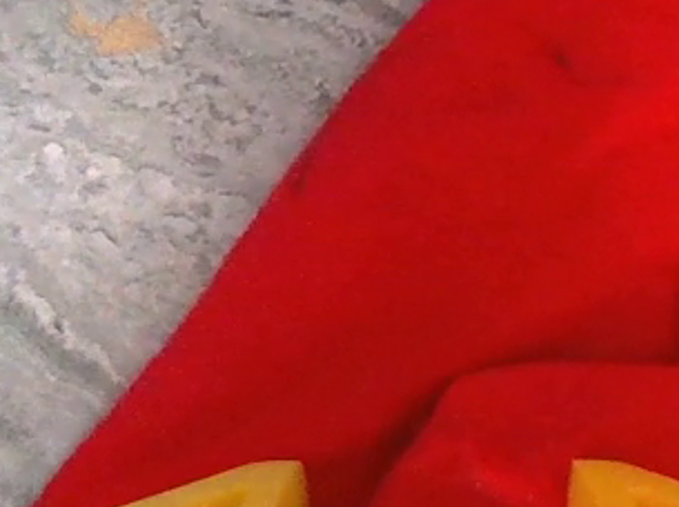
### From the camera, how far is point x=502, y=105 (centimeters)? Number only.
8.5

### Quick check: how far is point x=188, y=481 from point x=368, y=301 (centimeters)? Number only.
2.7

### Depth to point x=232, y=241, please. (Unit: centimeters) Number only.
9.6

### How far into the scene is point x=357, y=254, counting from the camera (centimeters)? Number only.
8.9

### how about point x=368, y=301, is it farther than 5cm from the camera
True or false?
True.

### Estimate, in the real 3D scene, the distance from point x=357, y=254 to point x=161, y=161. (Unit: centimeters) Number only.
2.3

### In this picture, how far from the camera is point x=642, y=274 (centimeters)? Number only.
9.0

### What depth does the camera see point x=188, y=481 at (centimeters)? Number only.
9.6

